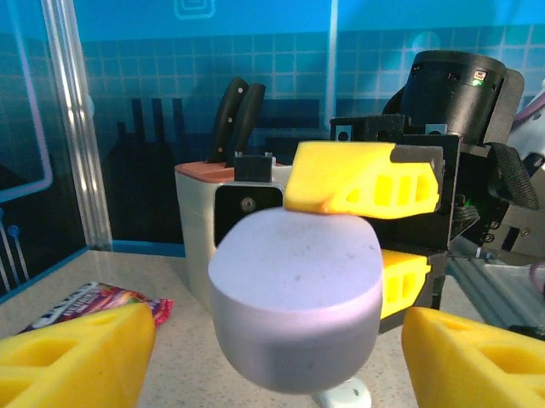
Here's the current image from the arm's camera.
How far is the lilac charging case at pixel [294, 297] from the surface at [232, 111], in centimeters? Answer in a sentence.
The lilac charging case at pixel [294, 297] and the surface at [232, 111] are 45.3 centimetres apart.

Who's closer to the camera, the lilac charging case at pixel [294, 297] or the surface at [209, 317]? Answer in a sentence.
Looking at the lilac charging case at pixel [294, 297] and the surface at [209, 317], the camera sits closer to the lilac charging case at pixel [294, 297].

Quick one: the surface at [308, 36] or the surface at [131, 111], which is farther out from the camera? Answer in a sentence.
In terms of distance to the camera, between the surface at [131, 111] and the surface at [308, 36] the larger belongs to the surface at [131, 111].

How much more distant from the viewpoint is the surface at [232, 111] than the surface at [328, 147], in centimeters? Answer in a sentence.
Depth-wise, the surface at [232, 111] exceeds the surface at [328, 147] by 37.1 centimetres.

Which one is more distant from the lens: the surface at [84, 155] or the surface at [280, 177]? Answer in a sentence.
Between the surface at [84, 155] and the surface at [280, 177], the greater distance from the camera belongs to the surface at [84, 155].

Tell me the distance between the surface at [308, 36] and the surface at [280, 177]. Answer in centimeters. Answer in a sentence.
The distance from the surface at [308, 36] to the surface at [280, 177] is 46.3 centimetres.

